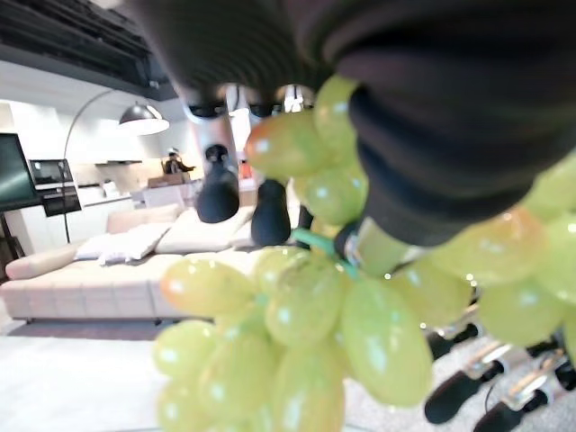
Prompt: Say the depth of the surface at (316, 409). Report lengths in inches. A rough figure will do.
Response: It's 4 in away.

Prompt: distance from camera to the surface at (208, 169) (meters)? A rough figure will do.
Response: 0.12 m.

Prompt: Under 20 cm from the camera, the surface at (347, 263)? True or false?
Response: True

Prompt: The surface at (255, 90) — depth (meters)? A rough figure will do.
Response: Roughly 0.09 m from the viewpoint.

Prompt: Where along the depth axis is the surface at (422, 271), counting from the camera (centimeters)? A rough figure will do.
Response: Depth: 11 cm.

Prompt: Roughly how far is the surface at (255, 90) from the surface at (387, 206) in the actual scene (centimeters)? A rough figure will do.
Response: Close to 6 cm.

